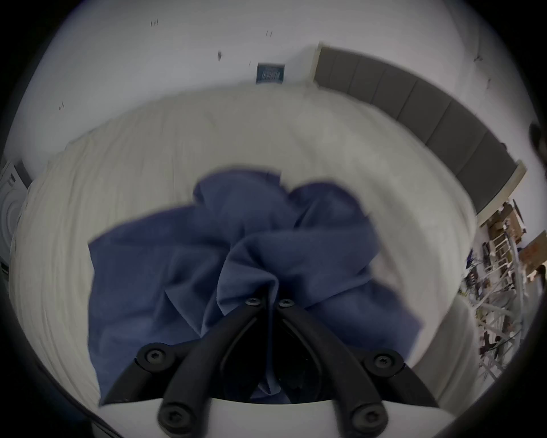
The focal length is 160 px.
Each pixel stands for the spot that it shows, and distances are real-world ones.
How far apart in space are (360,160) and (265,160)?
19.9 centimetres

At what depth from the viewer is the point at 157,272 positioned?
12.3cm

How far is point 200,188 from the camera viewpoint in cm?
16.7

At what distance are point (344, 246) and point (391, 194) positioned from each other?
0.211 meters

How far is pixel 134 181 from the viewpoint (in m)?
0.193

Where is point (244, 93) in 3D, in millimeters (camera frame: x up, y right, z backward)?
(471, -108, -478)

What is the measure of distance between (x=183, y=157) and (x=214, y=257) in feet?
0.645

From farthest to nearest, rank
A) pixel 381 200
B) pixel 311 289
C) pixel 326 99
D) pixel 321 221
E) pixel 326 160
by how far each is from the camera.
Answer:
pixel 326 99
pixel 326 160
pixel 381 200
pixel 321 221
pixel 311 289

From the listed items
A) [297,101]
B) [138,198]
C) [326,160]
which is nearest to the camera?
[138,198]

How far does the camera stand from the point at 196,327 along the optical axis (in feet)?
0.325

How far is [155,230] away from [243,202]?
0.104m

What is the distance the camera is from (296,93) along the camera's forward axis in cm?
51.2

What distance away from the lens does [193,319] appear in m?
0.102

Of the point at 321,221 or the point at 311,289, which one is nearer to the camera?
the point at 311,289

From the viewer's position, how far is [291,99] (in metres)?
0.454

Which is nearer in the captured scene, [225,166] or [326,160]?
[225,166]

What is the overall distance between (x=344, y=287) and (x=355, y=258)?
0.096 ft

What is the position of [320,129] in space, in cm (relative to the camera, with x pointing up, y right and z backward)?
(21.2, 10.9, -33.5)

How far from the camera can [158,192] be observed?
18.9 cm

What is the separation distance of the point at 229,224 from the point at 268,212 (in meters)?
0.039

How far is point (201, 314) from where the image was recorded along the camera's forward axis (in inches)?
4.21

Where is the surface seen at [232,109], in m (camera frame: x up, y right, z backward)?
(0.296, -0.110, -0.361)

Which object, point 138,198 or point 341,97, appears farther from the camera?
point 341,97
